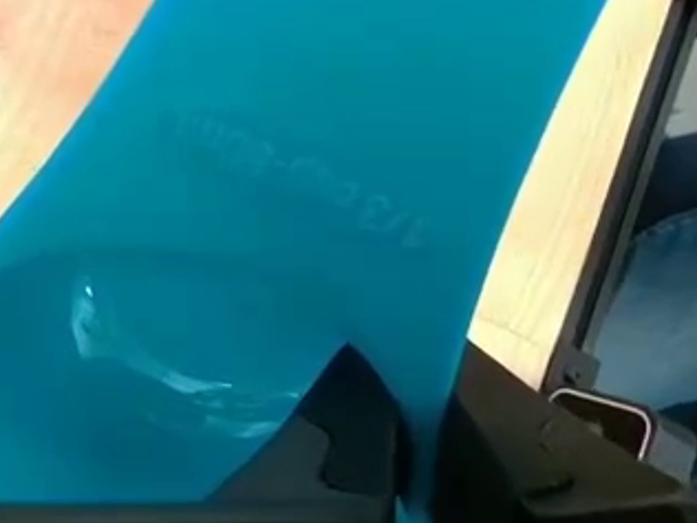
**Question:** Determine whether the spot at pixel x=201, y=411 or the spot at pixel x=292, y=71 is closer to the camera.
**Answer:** spot at pixel x=292, y=71

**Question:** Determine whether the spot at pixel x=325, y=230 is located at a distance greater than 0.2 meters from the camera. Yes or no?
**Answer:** no

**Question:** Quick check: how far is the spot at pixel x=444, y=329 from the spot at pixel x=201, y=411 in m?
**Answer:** 0.052

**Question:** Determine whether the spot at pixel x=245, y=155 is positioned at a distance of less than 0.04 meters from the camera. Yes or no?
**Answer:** no

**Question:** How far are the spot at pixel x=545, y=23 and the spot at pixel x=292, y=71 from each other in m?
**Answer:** 0.031

